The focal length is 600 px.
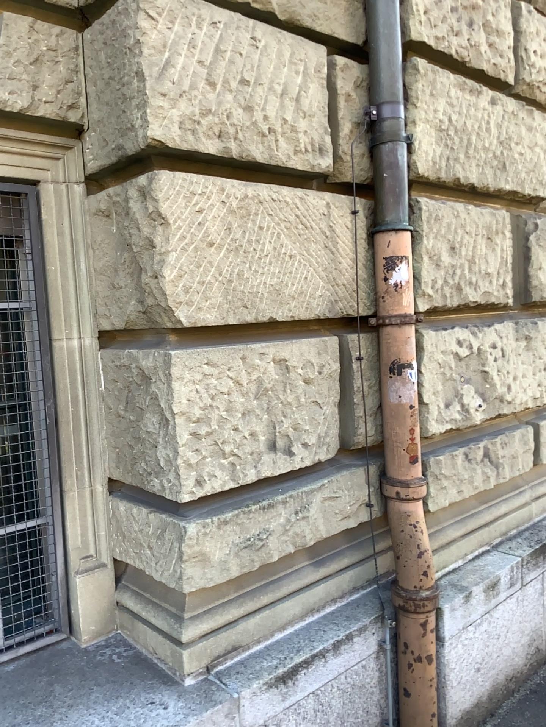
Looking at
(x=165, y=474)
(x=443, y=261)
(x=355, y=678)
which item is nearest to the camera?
(x=165, y=474)

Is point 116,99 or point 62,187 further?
point 62,187

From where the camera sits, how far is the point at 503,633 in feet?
8.24

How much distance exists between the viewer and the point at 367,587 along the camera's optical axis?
7.45 feet

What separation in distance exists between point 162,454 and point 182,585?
1.28 ft

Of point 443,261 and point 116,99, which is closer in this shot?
point 116,99

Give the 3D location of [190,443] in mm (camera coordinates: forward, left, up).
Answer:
(1756, 238, -256)

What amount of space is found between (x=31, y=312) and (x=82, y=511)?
70cm

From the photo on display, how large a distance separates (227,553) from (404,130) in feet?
5.35

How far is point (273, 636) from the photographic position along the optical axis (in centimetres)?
200

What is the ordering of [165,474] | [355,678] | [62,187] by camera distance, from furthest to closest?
[355,678] → [62,187] → [165,474]

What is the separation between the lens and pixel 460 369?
2475mm

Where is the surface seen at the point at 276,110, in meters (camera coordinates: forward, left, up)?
(1.96, -0.01, 0.80)

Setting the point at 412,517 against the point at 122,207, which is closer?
the point at 122,207

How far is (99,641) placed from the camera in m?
2.01

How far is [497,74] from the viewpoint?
8.88 feet

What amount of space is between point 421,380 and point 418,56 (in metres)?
1.23

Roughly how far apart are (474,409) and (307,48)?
157 centimetres

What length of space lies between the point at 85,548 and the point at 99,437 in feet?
1.25

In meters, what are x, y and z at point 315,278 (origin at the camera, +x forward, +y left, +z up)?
(2.09, -0.15, 0.27)

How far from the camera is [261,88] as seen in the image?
1914mm

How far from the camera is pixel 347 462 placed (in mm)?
2223

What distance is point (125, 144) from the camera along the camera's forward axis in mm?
1808
